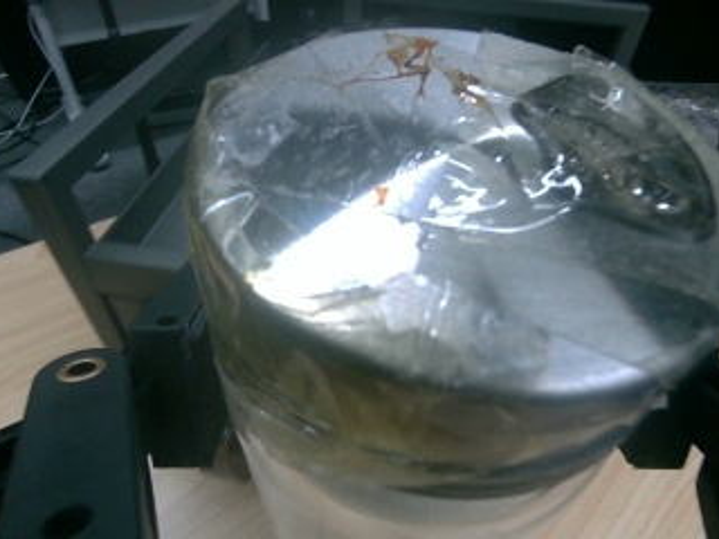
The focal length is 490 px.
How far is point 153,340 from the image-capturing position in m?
0.08

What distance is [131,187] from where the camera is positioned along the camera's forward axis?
1606 mm

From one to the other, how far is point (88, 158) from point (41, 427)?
14.2 cm

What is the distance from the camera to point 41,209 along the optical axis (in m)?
0.17

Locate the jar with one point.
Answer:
(466, 279)

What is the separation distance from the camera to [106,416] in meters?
0.06

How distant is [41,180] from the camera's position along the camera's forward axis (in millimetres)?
156

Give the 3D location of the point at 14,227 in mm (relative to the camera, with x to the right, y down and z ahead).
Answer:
(-1022, -123, 1425)

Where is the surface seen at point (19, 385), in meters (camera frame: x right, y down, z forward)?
(-0.201, 0.068, 0.283)

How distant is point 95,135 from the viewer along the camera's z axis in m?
0.18

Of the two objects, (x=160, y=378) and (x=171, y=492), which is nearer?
(x=160, y=378)

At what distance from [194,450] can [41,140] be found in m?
2.11

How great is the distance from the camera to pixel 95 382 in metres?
0.07

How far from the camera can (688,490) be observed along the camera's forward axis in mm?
261

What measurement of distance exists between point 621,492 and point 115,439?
0.924 ft

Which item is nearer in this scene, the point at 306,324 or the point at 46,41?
the point at 306,324

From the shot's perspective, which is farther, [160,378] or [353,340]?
[160,378]

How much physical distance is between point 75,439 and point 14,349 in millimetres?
303
